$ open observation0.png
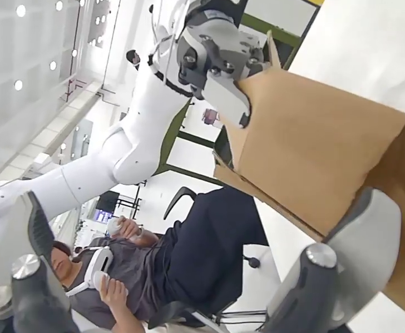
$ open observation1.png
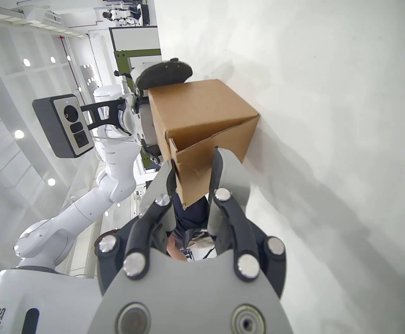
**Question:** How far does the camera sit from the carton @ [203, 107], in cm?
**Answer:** 12.5

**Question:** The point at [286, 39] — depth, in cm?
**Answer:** 8.1

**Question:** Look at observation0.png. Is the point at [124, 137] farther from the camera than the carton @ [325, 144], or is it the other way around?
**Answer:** point at [124, 137]

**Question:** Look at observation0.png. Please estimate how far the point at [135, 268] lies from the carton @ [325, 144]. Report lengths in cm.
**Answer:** 99.4

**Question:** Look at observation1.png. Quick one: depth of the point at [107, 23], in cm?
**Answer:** 502.4

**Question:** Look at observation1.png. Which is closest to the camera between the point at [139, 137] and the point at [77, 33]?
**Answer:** point at [139, 137]

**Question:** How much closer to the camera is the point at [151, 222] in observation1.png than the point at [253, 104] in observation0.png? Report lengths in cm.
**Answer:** 11.5

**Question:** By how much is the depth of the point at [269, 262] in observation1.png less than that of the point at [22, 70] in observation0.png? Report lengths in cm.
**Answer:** 536.4

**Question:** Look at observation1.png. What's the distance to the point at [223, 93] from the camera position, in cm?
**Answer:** 14.4

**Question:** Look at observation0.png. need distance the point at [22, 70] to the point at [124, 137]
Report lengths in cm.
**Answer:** 651.9

